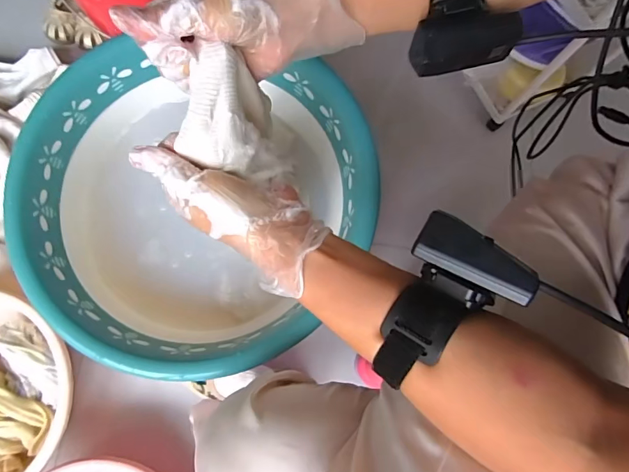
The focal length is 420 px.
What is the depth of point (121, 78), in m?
0.40
